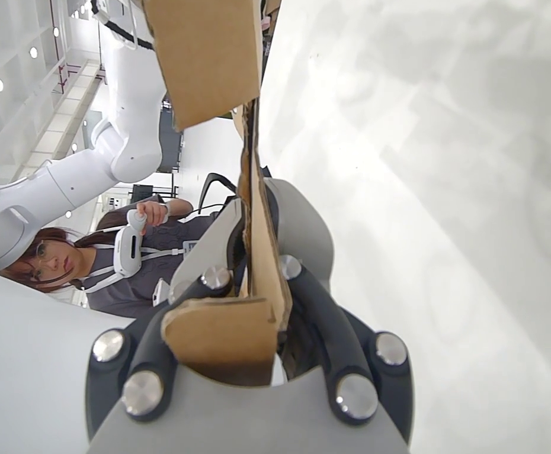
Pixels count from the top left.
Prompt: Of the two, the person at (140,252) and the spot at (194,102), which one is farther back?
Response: The person at (140,252), by depth.

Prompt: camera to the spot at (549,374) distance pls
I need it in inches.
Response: About 6.8 inches from the camera.

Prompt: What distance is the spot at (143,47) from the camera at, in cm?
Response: That's 27.4 centimeters.

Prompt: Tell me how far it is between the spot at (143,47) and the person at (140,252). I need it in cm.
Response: I get 73.6 centimeters.

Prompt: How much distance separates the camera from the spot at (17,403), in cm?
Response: 28.9 centimeters.

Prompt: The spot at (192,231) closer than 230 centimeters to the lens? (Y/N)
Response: Y

